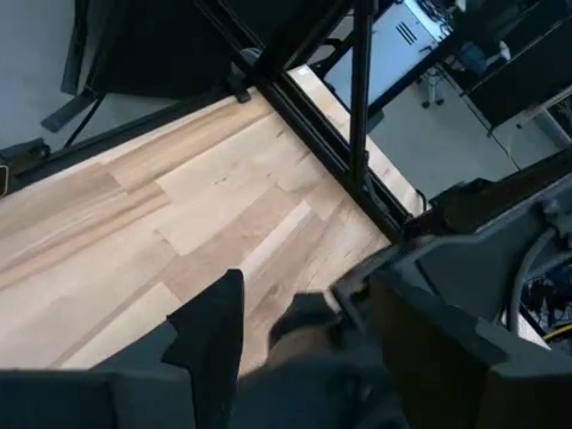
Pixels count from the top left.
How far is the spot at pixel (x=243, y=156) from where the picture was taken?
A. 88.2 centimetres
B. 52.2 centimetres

B. 52.2 centimetres

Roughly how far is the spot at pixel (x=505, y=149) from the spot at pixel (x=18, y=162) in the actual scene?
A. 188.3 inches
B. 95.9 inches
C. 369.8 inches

A. 188.3 inches

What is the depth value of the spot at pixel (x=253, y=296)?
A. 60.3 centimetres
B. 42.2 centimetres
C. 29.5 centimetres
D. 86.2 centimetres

B. 42.2 centimetres

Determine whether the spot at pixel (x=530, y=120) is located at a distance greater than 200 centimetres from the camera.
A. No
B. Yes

B. Yes

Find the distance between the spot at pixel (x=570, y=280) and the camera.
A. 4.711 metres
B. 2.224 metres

B. 2.224 metres

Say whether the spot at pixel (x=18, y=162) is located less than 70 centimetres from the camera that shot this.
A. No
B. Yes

B. Yes

